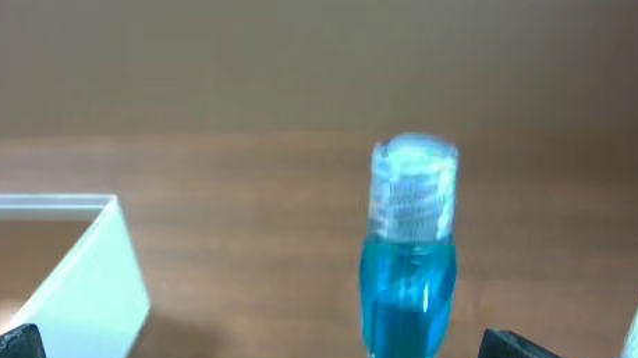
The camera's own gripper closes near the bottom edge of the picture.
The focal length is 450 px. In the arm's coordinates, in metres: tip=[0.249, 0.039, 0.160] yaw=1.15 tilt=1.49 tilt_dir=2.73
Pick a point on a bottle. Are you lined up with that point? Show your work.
Bottle: at (404, 302)
Spot straight below the gripper: below the image
Offset right in the image ≈ 0.044 m
Offset up in the image ≈ 0.057 m
Image right, in the arm's axes = (cos(yaw), sin(yaw)) = (cos(1.15), sin(1.15)) = (0.408, 0.913)
Image up, in the arm's axes = (-sin(yaw), cos(yaw)) = (-0.913, 0.408)
Move = offset right × image right + offset up × image up = 0.044 × (0.408, 0.913) + 0.057 × (-0.913, 0.408) = (-0.034, 0.063) m
New position = tip + move = (0.249, 0.039) + (-0.034, 0.063) = (0.215, 0.102) m
Distance to move = √((-0.034)² + 0.063²) = 0.072 m
Lined up (within 0.02 m)? 0.072 ≥ 0.02, so no
